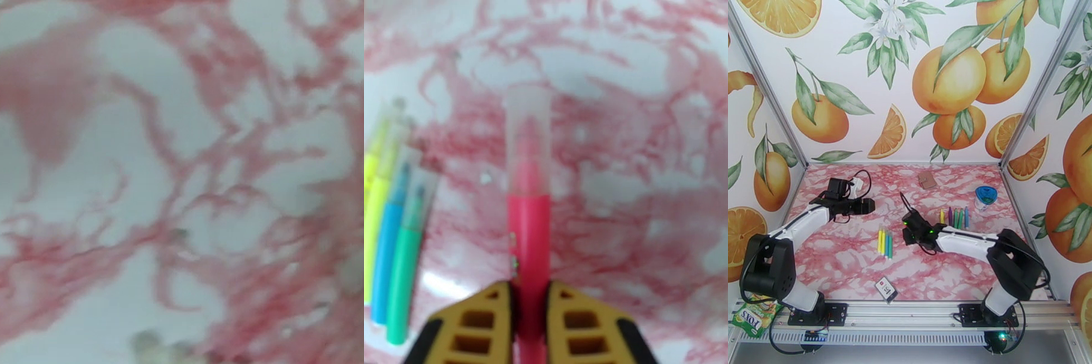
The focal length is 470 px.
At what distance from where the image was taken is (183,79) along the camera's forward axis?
237mm

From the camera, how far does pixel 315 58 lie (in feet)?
0.95

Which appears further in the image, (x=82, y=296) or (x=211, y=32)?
(x=211, y=32)

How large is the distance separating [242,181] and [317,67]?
0.10 metres

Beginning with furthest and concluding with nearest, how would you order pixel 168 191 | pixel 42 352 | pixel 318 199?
pixel 318 199
pixel 168 191
pixel 42 352

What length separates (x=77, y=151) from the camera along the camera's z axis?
0.671 ft

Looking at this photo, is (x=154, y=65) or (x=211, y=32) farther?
(x=211, y=32)

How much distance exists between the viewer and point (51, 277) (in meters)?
0.19

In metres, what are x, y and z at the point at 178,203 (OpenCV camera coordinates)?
(-0.002, 0.010, 0.227)

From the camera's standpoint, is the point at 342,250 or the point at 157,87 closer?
the point at 157,87

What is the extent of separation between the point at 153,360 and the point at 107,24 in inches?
6.30

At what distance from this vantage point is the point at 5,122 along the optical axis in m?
0.19

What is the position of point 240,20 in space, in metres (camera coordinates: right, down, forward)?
(0.034, -0.093, 0.262)

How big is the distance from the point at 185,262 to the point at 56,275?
0.208 ft

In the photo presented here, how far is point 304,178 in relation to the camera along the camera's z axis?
271mm

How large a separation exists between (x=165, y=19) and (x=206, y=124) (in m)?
0.06

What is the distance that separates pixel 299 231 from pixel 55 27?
0.559 ft

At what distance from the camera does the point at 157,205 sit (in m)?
0.22

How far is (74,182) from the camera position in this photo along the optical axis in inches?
7.98

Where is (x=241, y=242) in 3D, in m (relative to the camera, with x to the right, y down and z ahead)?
(0.031, 0.031, 0.242)

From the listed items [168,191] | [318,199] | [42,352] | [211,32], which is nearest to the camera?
[42,352]

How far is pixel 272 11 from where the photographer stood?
27.6cm
